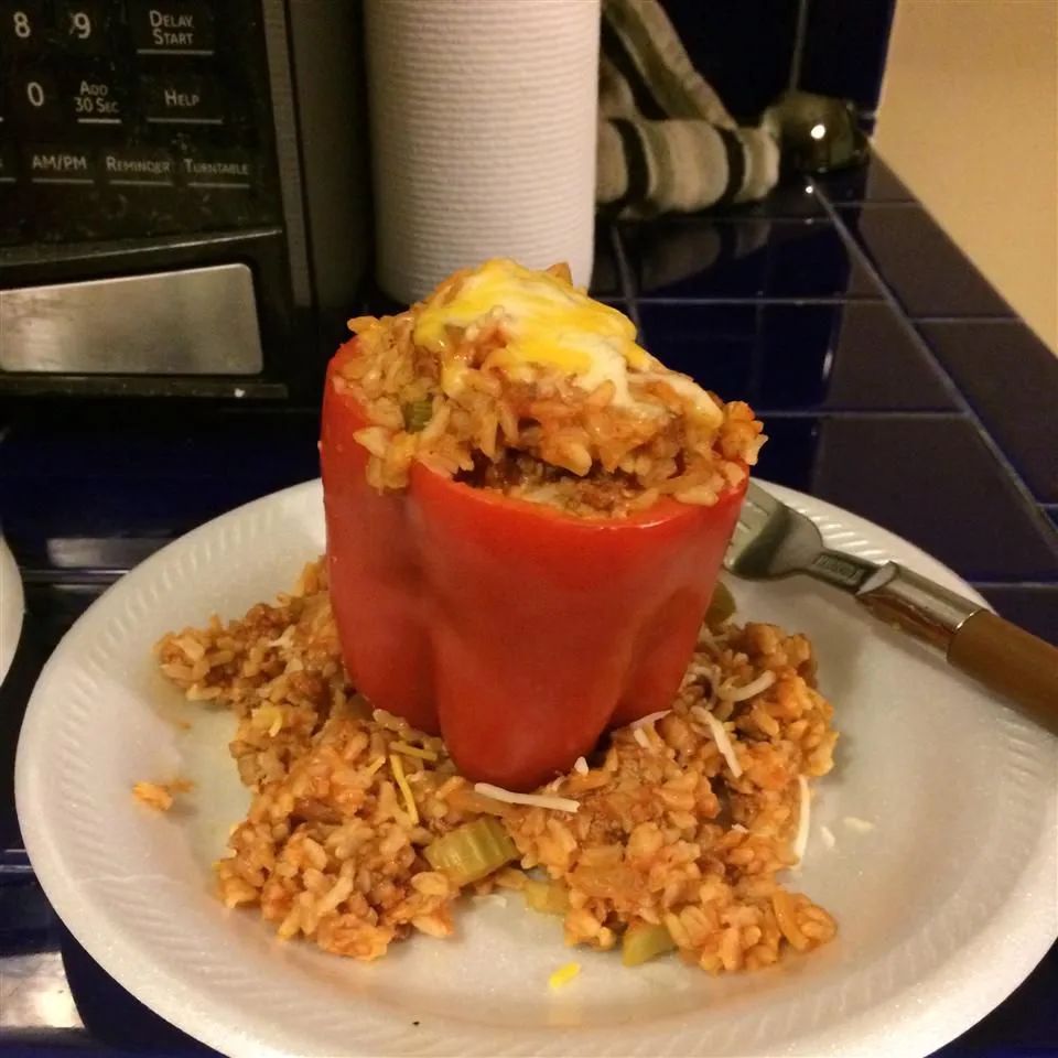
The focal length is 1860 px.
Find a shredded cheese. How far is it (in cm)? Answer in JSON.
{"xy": [527, 798], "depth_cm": 39.3}
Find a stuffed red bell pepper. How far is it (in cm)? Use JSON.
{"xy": [522, 516], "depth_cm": 36.1}
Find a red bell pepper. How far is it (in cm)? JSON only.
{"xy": [508, 607], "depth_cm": 37.6}
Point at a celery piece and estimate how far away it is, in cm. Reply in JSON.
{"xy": [472, 851], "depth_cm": 38.5}
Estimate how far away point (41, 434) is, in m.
0.56
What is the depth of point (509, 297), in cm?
37.7
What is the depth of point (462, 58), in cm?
55.1
